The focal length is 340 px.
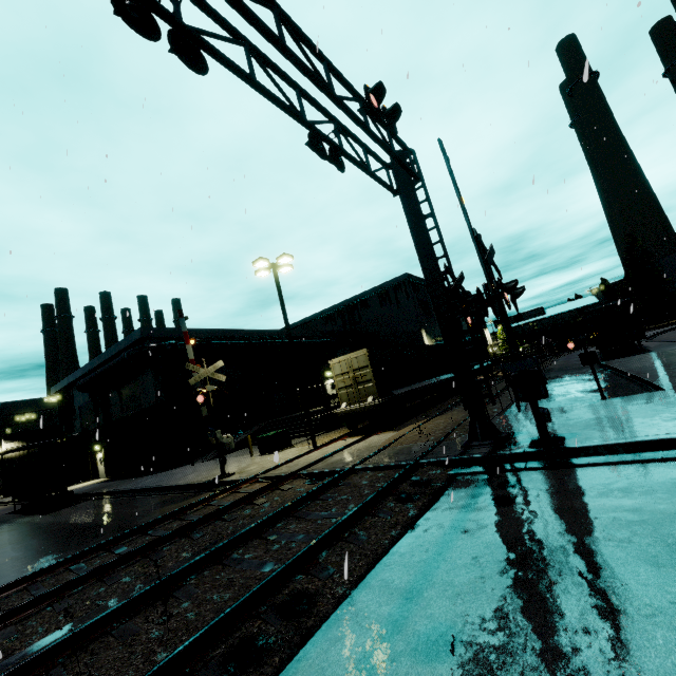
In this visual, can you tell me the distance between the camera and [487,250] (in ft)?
26.7

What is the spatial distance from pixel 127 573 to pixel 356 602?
5.29 m

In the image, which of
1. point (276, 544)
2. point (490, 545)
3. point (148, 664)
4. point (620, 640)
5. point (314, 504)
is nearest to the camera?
point (620, 640)

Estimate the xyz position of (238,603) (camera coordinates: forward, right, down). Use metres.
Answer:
(4.08, -1.20, 3.21)

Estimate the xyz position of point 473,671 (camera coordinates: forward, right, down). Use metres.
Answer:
(2.79, 1.12, 2.75)

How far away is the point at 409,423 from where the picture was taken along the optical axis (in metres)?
17.4

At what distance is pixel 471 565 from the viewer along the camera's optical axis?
4242 millimetres

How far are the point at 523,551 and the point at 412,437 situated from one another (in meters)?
8.14

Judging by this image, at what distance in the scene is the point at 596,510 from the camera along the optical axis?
4.80 meters

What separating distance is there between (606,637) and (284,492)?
8.41 meters

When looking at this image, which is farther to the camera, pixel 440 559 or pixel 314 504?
pixel 314 504

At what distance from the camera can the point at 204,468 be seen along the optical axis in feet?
64.3

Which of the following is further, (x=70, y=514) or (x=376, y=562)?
(x=70, y=514)

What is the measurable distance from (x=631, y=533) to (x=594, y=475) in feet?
7.00

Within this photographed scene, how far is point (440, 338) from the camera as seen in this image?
168 feet

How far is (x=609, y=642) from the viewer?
8.99 ft

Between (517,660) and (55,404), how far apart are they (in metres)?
82.2

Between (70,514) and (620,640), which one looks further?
(70,514)

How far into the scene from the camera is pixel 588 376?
66.4 feet

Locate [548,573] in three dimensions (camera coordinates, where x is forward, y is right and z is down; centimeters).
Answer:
(375, 234, 261)

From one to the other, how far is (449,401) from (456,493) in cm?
1659

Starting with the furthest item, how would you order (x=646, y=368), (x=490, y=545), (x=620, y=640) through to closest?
1. (x=646, y=368)
2. (x=490, y=545)
3. (x=620, y=640)

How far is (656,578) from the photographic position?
3.29m
